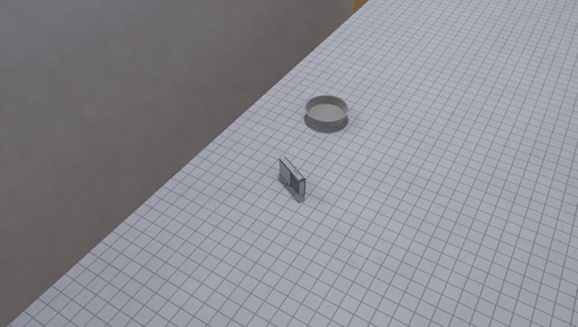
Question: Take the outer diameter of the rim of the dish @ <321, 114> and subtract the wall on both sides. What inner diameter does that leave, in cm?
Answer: 7 centimetres

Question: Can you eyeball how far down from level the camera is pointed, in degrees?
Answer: 44 deg

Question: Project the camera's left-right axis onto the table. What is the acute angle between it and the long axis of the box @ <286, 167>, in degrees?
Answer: 58 deg

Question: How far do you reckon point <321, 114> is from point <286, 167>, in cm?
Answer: 16 centimetres

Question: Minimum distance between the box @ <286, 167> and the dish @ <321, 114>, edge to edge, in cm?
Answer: 11 centimetres

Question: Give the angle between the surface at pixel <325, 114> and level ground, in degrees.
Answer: 0 deg

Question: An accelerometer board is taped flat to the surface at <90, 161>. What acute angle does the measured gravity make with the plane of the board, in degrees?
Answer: 0 deg

